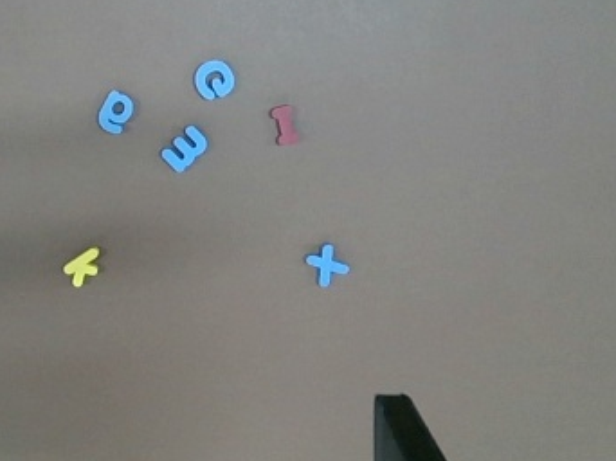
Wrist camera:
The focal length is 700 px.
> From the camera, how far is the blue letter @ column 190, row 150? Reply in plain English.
Close to 579 millimetres.
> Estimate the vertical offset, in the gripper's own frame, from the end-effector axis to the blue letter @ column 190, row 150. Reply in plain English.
Estimate: 14 millimetres up.
